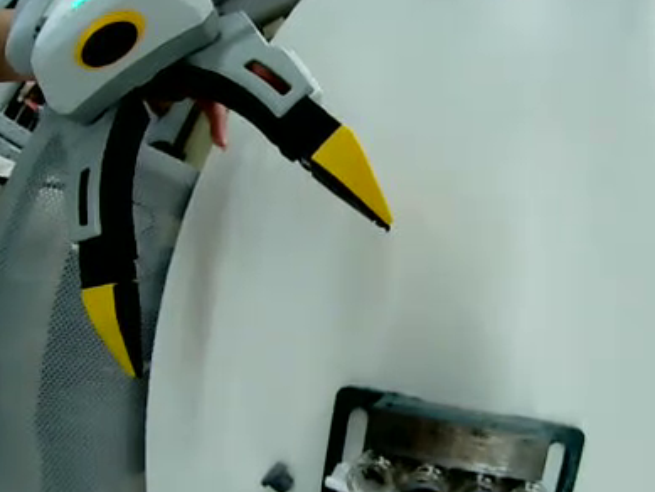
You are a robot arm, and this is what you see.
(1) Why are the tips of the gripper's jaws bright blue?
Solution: The tips aren't blue; they are yellow and black.
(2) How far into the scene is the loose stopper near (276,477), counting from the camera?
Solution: About 18 centimetres.
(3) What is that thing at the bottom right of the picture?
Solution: It looks like a dark-framed tray or rack with clear, round, glassy-looking pieces in it.
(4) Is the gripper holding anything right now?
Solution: No, its jaws are open and there is nothing between them.
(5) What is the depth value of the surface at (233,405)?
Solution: About 21 centimetres.
